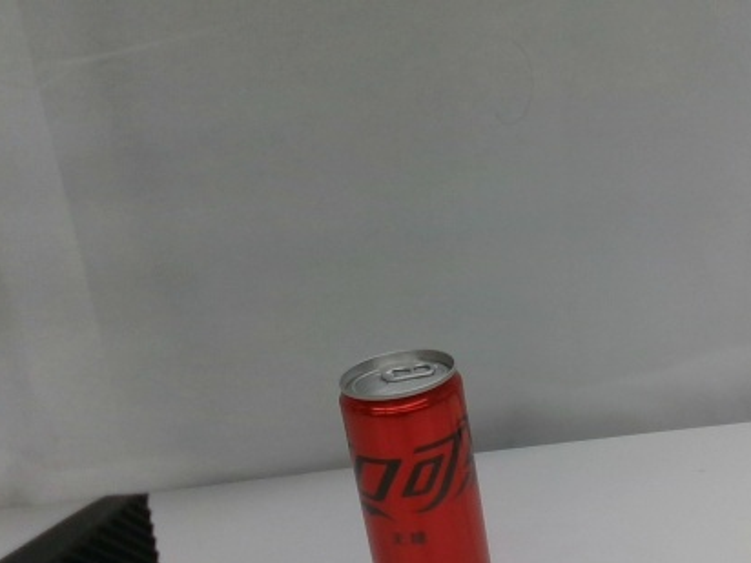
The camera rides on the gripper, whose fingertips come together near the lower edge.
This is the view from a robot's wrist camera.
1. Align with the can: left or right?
left
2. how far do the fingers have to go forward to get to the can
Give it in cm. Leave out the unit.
21.1
